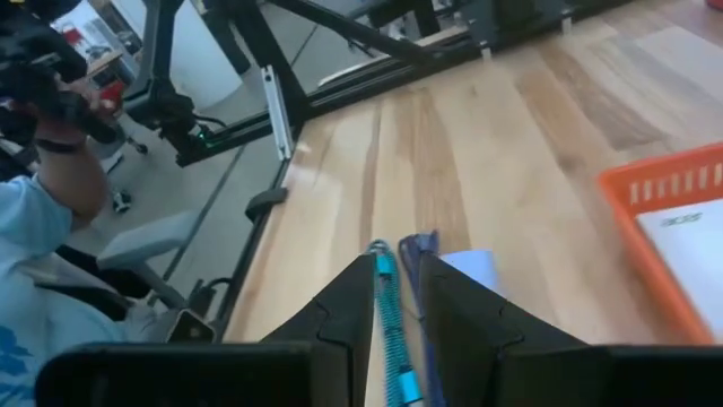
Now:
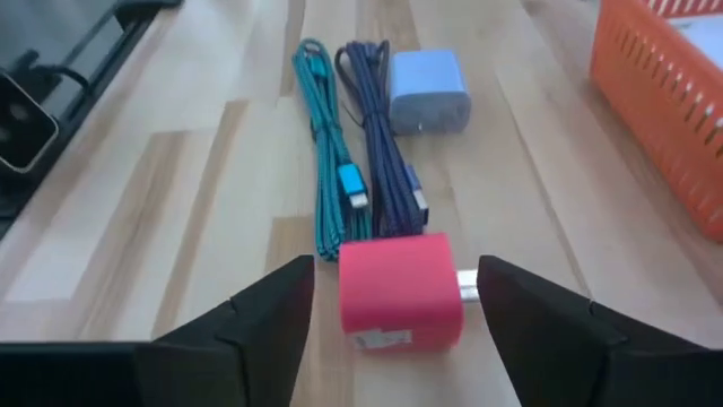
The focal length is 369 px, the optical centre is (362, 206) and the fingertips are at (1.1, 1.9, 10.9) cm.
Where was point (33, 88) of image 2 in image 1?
[200, 307]
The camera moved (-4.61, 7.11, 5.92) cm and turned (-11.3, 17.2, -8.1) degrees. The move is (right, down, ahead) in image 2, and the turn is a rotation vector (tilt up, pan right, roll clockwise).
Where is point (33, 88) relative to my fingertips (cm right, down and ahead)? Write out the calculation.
In image 1: (200, 307)
Lens distortion: small
Without the rotation = (200, 307) rotated by (11.3, -17.2, 8.1) degrees = (40, 208)
Parallax in y = 208 - 88 = 120 px
Pixels from centre = 208 - 206 = 2 px
Depth = (focal length · move down - pixels from centre · move ahead) / parallax = (369 · 7.11 - 2 · 5.92) / 120 = (2623.59 - 11.84) / 120 = 2611.75 / 120 = 21.8 cm
Right of the camera ≈ -19.7 cm
Down from the camera ≈ -7.0 cm
Offset = (right, down, depth) - fingertips = (-19.7, -7.0, 21.8) - (1.1, 1.9, 10.9) = (-20.8, -8.9, 10.9) cm
Between the fingers? no
